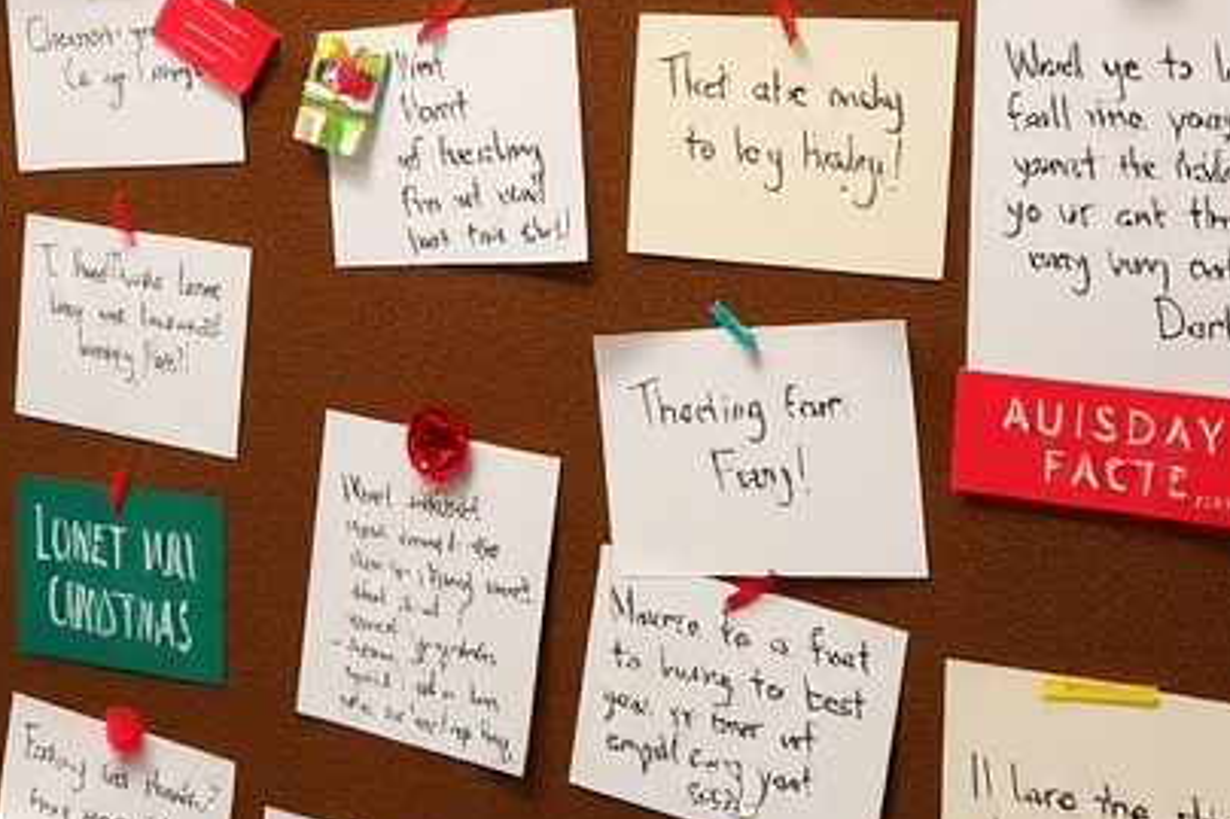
<question>Determine the physical width of the green sign with white text at (120, 579).
a. 9 in
b. 39 in
c. 4 in
d. 19 in</question>
<answer>c.</answer>
<question>How much distance separates the camera from the red sign with white text at (1121, 449)?
a. 78 in
b. 14 in
c. 44 in
d. 24 in</question>
<answer>c.</answer>
